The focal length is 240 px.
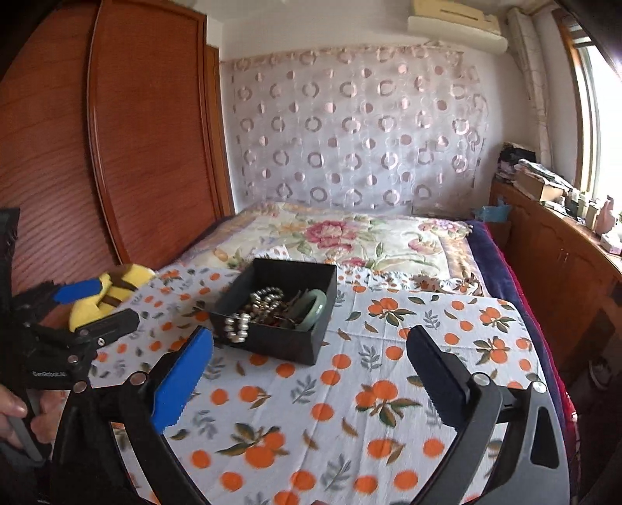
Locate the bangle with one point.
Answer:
[313, 308]

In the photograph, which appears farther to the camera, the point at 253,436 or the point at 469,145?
the point at 469,145

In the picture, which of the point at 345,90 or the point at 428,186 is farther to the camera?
the point at 428,186

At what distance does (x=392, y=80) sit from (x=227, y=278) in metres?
1.997

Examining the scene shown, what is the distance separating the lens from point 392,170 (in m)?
1.855

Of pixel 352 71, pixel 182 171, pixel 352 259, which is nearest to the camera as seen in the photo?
pixel 352 259

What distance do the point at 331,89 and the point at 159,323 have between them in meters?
2.062

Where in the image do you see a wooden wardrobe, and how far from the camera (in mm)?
(116, 155), 638 mm

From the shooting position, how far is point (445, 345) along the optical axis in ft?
0.822

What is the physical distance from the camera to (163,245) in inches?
38.75

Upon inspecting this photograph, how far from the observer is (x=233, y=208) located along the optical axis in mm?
2435

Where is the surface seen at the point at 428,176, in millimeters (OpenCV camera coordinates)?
(1011, -726, 1775)

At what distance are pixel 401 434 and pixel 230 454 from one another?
15.9 cm

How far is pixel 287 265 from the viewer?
343 millimetres

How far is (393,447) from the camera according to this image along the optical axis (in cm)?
15.7

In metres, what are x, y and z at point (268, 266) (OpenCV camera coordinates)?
(-0.060, 0.006, 0.352)

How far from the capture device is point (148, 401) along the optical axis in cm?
5.7

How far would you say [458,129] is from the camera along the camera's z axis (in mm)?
1468

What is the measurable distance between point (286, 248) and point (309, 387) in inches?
34.83
